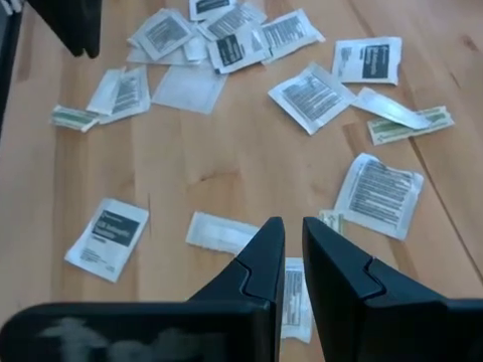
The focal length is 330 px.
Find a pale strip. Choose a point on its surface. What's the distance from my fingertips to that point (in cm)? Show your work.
Where the fingertips would meet: at (299, 234), depth ≈ 10.9 cm
Pale strip: at (295, 292), depth ≈ 21.6 cm
Ahead = object depth - fingertip depth = 21.6 - 10.9 = 10.7 cm
Right of the fingertips ≈ 0.8 cm
Down from the fingertips ≈ 5.6 cm
Total distance = √(ahead² + right² + down²) = √(10.7² + 0.8² + 5.6²) = 12.1 cm
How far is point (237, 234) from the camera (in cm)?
24.0
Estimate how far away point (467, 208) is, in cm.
22.0
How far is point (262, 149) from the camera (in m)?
0.27
